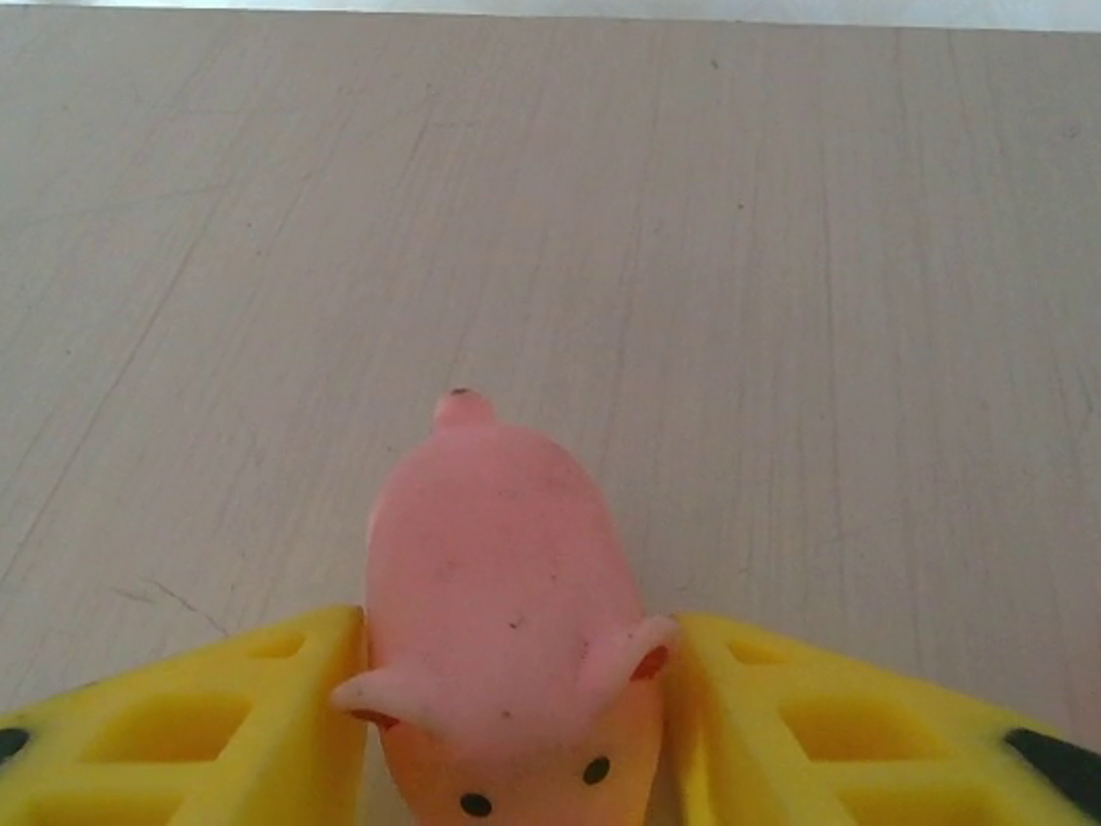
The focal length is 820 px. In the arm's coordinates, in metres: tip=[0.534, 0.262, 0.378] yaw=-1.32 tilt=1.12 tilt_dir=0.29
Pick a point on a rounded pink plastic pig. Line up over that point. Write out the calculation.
Rounded pink plastic pig: pixel (505, 558)
Going straight down, the gripper lands at: (517, 650)
Error right in the picture ≈ 0.000 m
Error up in the picture ≈ 0.002 m
Picture right, in the arm's axes = (cos(yaw), sin(yaw)) = (cos(-1.32), sin(-1.32)) = (0.248, -0.969)
Picture up, in the arm's axes = (-sin(yaw), cos(yaw)) = (0.969, 0.248)
Move = error right * picture right + error up * picture up = 0.000 * (0.248, -0.969) + 0.002 * (0.969, 0.248) = (0.002, 0.000) m
Goal = tip + move = (0.534, 0.262) + (0.002, 0.000) = (0.536, 0.262) m
Distance to move = sqrt(0.002^2 + 0.000^2) = 0.002 m
Lined up to begin with (within 0.02 m)? 0.002 < 0.02, so yes
